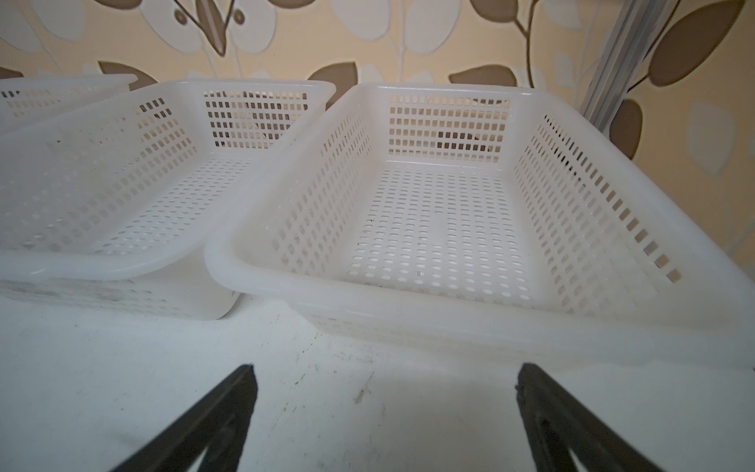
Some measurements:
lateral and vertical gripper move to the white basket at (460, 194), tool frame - Right by 102 mm, down by 32 mm
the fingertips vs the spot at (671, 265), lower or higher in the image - Lower
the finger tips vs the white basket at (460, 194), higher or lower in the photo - Lower
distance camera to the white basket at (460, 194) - 352 mm
